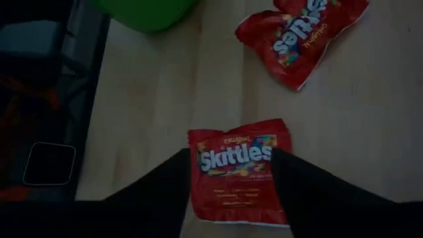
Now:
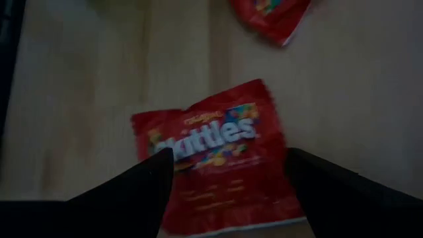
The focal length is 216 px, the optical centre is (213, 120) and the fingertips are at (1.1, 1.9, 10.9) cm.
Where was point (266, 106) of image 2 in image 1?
[284, 139]
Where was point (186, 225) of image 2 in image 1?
[214, 213]
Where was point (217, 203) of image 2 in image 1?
[237, 202]
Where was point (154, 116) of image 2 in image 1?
[203, 133]
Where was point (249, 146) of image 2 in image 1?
[267, 166]
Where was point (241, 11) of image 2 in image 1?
[267, 62]
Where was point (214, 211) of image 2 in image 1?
[235, 207]
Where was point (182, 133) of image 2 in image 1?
[221, 149]
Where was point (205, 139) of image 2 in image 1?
[237, 156]
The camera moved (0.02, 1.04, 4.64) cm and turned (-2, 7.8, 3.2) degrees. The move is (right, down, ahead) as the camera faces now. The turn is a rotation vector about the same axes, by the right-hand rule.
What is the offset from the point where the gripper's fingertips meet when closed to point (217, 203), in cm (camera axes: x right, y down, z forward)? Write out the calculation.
Match in image 1: (237, 202)
Lens distortion: small
Without the rotation = (237, 202) rotated by (2, -7.8, -3.2) degrees = (212, 192)
Disparity in y = 192 - 203 = -11 px
Pixels from centre = 192 - 120 = 72 px
Depth = (focal length × move down - pixels from centre × move ahead) / disparity = (216 × 1.04 - 72 × 4.64) / (-11) = (224.64 - 334.08) / (-11) = -109.44 / (-11) = 9.9 cm
Right of the camera = (x - centre x) × depth / focal length = (217 - 213) × 9.9 / 216 = 0.2 cm
Down from the camera = (y - centre y) × depth / focal length = (203 - 120) × 9.9 / 216 = 3.8 cm
From the fingertips = (right, down, depth) - fingertips = (0.2, 3.8, 9.9) - (1.1, 1.9, 10.9) = (-0.9, 1.9, -1.0) cm
If I closed now, would that point be between the fingertips? maybe
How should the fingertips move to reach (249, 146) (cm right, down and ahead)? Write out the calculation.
Match in image 1: (267, 166)
Lens distortion: small, but there's too little parallax to triangulate reliably
Depth ≈ 10.7 cm
Right of the camera = (x - centre x) × depth / focal length = (249 - 213) × 10.7 / 216 = 1.8 cm
Down from the camera = (y - centre y) × depth / focal length = (146 - 120) × 10.7 / 216 = 1.3 cm
From the fingertips = (right, down, depth) - fingertips = (1.8, 1.3, 10.7) - (1.1, 1.9, 10.9) = (0.7, -0.6, -0.2) cm
If I closed now, would that point be between the fingertips? yes
